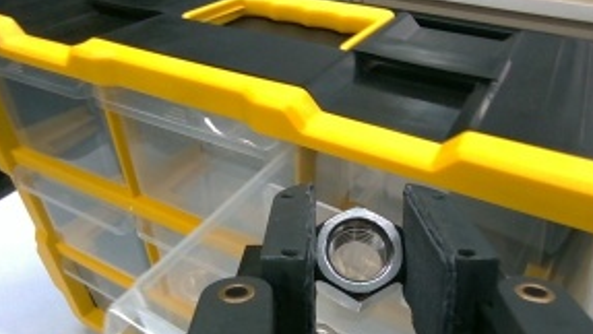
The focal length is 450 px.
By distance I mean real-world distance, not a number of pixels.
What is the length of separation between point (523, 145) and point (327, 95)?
8.1cm

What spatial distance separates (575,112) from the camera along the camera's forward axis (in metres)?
0.171

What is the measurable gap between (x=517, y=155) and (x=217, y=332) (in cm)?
12.3

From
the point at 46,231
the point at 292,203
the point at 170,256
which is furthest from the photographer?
the point at 46,231

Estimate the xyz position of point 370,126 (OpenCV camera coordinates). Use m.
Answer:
(0.030, -0.016, 0.178)

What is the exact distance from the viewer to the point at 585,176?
0.135 meters

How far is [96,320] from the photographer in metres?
0.439

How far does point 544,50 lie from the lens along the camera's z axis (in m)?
0.227

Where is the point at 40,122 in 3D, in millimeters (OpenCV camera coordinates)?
(-170, -29, 311)

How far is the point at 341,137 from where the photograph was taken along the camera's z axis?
17.4 centimetres

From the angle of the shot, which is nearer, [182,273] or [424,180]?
[182,273]

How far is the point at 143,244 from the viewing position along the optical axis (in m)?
0.316

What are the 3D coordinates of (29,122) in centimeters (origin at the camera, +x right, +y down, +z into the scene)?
(-18.1, -3.0, 31.7)

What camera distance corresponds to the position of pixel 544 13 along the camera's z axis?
3.691 feet

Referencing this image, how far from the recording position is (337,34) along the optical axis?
0.969 ft

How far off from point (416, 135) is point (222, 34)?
12.6 centimetres

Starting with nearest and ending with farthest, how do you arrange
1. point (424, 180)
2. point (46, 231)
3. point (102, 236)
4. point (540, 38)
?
point (424, 180)
point (540, 38)
point (102, 236)
point (46, 231)

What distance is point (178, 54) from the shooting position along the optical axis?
222 millimetres

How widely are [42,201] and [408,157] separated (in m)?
0.316

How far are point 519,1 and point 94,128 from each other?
1171mm

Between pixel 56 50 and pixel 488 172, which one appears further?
pixel 56 50

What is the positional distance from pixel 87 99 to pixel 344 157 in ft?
0.541

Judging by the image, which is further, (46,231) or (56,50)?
(46,231)
